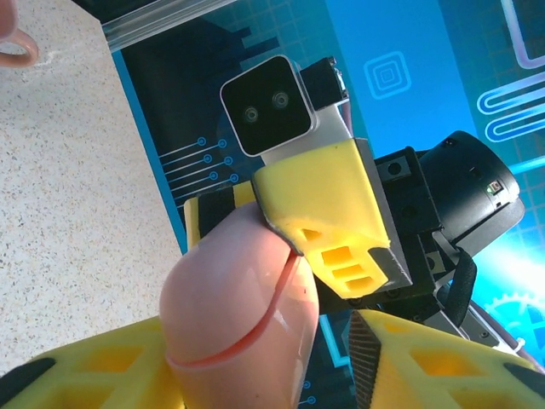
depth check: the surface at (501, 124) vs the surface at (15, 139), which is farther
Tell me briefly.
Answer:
The surface at (501, 124) is farther.
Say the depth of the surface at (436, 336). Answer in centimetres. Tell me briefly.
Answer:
About 7.1 cm.
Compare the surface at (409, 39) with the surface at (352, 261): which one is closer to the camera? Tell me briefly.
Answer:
The surface at (352, 261) is closest.
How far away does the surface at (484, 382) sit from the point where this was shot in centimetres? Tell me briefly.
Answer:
Roughly 5.7 cm.
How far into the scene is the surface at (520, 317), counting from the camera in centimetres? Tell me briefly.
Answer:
Roughly 62.5 cm from the viewpoint.
